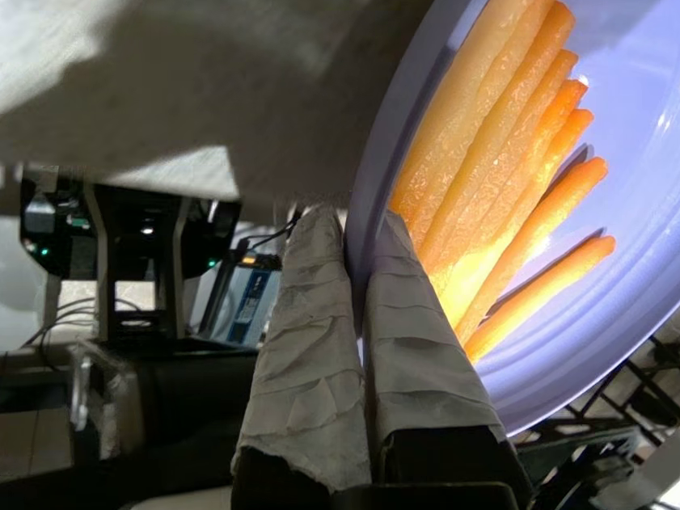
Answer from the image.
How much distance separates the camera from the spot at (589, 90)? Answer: Somewhere near 18.3 cm.
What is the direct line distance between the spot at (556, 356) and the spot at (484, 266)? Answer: Looks like 8.3 cm.
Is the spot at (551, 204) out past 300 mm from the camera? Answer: no
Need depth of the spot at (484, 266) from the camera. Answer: Approximately 17.6 cm.
